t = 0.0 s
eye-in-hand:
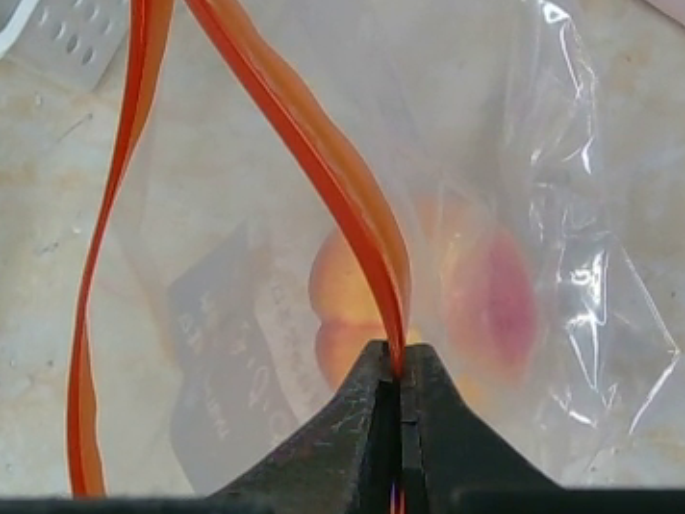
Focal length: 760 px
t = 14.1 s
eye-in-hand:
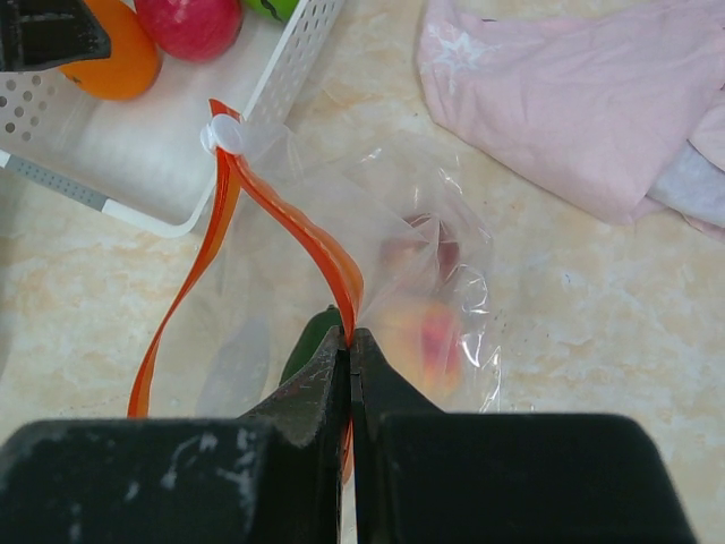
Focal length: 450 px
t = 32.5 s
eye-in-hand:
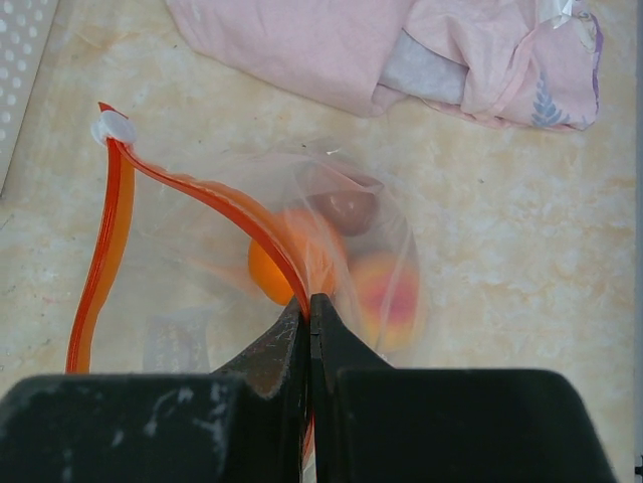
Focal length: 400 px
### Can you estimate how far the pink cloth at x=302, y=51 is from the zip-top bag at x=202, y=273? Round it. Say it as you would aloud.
Eight inches

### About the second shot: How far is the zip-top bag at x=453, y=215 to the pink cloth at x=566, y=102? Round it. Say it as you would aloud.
Five inches

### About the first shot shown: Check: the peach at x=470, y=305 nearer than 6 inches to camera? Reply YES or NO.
NO

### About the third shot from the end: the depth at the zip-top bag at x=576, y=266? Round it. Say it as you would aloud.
Thirteen inches

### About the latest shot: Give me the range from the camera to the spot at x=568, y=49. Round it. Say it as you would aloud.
Fourteen inches

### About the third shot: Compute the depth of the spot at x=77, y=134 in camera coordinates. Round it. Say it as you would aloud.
Thirteen inches

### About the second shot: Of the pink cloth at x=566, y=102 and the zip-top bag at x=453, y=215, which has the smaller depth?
The pink cloth

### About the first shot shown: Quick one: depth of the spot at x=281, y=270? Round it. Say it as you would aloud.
Thirteen inches

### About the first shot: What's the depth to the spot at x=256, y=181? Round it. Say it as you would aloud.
Fourteen inches

